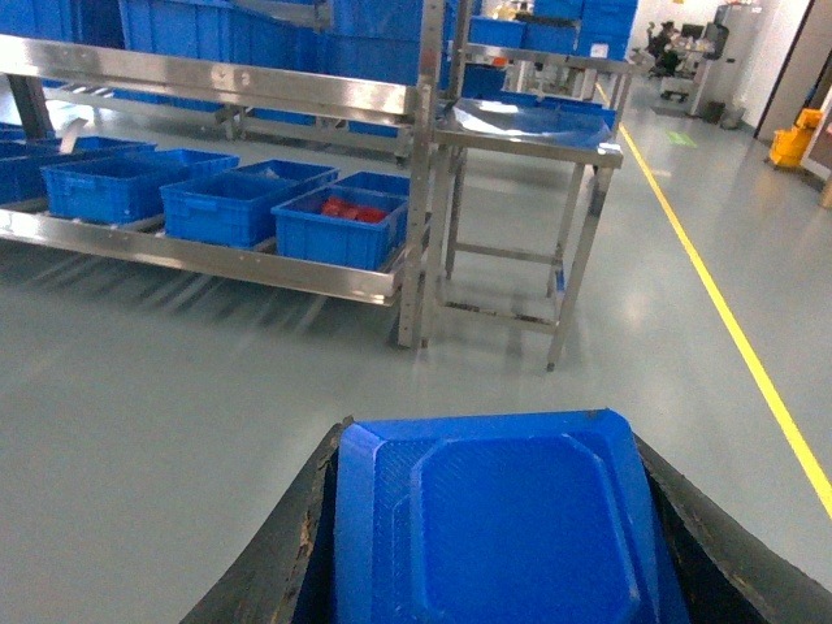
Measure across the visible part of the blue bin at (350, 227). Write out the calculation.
Physical size ≈ 39.7 cm
Opposite edges: (275, 216), (398, 235)
Apparent size = √((398 - 275)² + (235 - 216)²) = 124 px
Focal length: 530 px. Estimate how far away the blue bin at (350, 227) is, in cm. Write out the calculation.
Depth = focal length · physical size / apparent size = 530 · 39.7 / 124 = 169.7 cm
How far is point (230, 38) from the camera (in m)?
1.405
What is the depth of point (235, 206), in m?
1.668
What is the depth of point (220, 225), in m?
1.699
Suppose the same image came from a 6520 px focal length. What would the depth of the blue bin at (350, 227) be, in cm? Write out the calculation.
Depth = focal length · physical size / apparent size = 6520 · 39.7 / 124 = 2087.5 cm
